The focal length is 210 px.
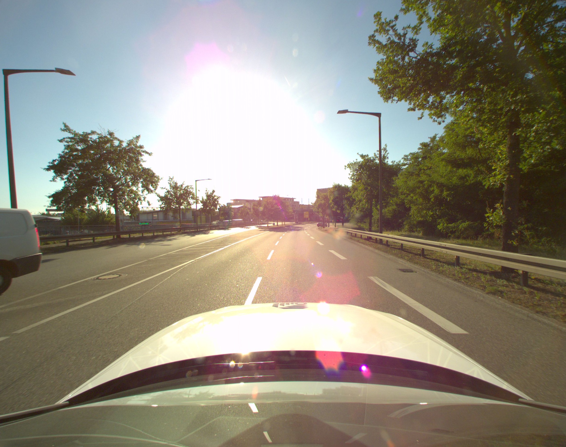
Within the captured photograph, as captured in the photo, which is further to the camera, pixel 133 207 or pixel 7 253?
pixel 133 207

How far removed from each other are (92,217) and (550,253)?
5930 cm

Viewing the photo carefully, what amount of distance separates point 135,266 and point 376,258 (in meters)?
9.60

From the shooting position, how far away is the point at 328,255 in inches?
391

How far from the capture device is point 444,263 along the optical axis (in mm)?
6806

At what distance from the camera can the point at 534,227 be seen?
10.8 m

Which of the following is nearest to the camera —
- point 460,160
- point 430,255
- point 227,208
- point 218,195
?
point 430,255

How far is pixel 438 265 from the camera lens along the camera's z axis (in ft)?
21.0

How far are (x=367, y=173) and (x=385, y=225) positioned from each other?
1394cm

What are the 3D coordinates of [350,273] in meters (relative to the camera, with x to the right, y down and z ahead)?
(1.91, 1.51, 6.34)

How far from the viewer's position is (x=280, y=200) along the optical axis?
222ft

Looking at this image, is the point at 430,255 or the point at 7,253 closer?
the point at 7,253

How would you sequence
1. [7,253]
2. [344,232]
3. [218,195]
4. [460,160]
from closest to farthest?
[7,253]
[460,160]
[344,232]
[218,195]

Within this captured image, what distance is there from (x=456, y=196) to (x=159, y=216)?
58.2 meters

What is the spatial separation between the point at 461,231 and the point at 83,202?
27.0 m

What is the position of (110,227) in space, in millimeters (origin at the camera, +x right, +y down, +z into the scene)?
(-17915, 540, 21523)

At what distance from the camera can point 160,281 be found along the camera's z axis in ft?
18.9

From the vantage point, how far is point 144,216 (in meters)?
52.0

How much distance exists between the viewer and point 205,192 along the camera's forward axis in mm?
41809

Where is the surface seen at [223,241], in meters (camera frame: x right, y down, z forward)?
(-5.31, 1.63, 17.83)

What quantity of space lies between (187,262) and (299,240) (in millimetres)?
11338

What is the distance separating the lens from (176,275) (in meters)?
6.49

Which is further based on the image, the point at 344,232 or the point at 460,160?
the point at 344,232
